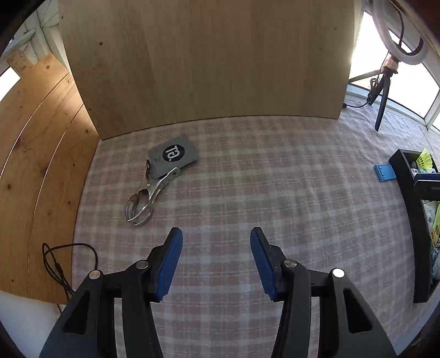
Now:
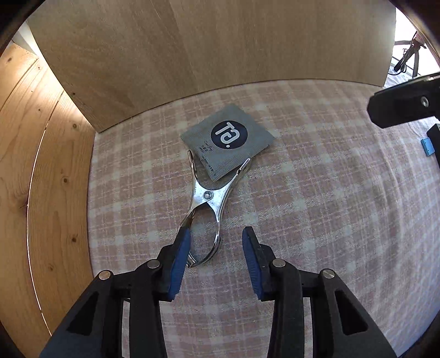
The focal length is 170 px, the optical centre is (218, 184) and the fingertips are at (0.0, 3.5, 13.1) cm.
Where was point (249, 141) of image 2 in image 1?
[183, 158]
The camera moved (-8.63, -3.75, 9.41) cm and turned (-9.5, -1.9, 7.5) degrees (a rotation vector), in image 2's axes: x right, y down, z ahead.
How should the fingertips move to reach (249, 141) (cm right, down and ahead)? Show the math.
Match in image 1: (183, 158)
Lens distortion: small
Corrected for the turn = (183, 158) rotated by (9.5, 1.9, -7.5) degrees = (183, 133)
Disparity in x = 183 - 249 = -66 px
Pixels from centre = 183 - 218 = -35 px
Depth = (focal length · move right - pixels from centre · move ahead) / disparity = (170 · (-8.63) - (-35) · 9.41) / (-66) = (-1467.1 - (-329.35)) / (-66) = -1137.75 / (-66) = 17.2 cm
Right of the camera ≈ 3.2 cm
Down from the camera ≈ -4.6 cm
Offset = (right, down, depth) - fingertips = (3.2, -4.6, 17.2) - (0.0, 3.5, 13.1) = (3.2, -8.1, 4.1) cm
Between the fingers? no
